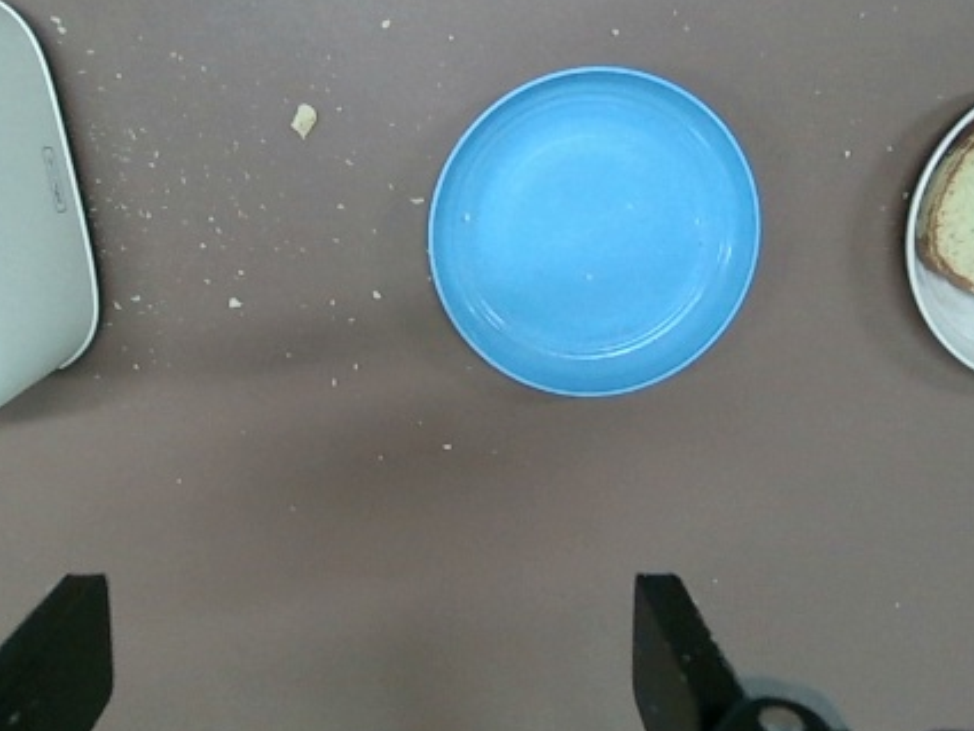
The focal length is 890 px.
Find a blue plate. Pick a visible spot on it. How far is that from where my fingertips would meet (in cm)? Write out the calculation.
Where the fingertips would meet: at (375, 593), depth ~ 16.4 cm
Blue plate: at (594, 218), depth ~ 54.7 cm
Forward = object depth - fingertip depth = 54.7 - 16.4 = 38.3 cm
Right of the fingertips ~ 11.1 cm
Down from the fingertips ~ -8.6 cm
Total distance = sqrt(forward**2 + right**2 + down**2) = sqrt(38.3**2 + 11.1**2 + (-8.6)**2) = 40.8 cm
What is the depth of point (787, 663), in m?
0.607
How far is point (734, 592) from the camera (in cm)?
59.8
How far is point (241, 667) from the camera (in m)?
0.603
